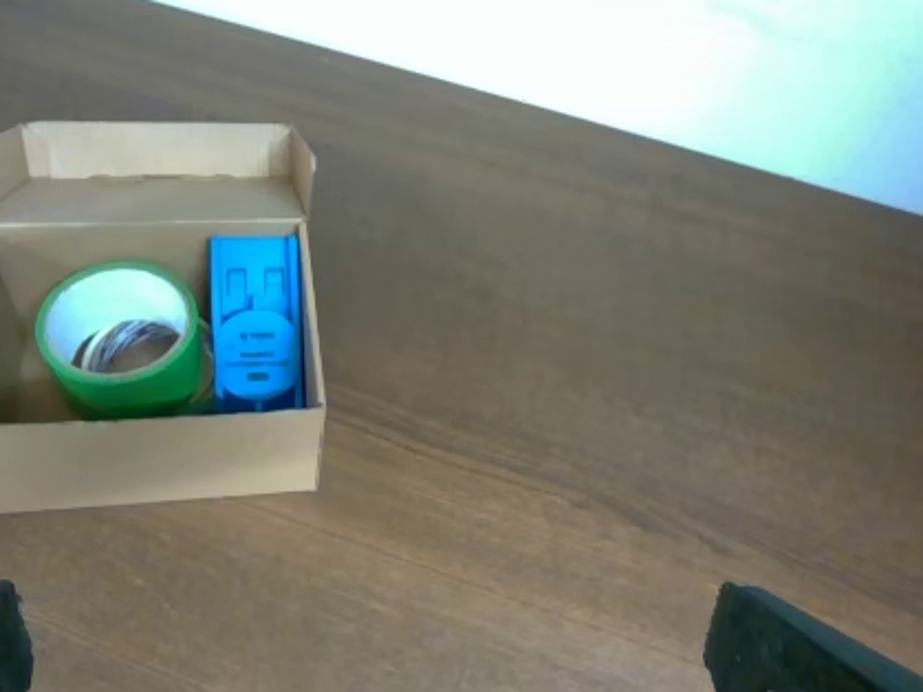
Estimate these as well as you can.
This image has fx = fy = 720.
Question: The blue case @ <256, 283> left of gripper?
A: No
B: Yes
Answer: B: Yes

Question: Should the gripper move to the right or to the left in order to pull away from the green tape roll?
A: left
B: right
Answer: B: right

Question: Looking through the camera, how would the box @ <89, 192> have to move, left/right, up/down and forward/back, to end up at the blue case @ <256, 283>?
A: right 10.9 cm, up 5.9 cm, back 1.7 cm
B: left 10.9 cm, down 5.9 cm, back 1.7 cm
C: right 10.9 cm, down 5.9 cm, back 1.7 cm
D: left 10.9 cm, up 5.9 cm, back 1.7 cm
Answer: C: right 10.9 cm, down 5.9 cm, back 1.7 cm

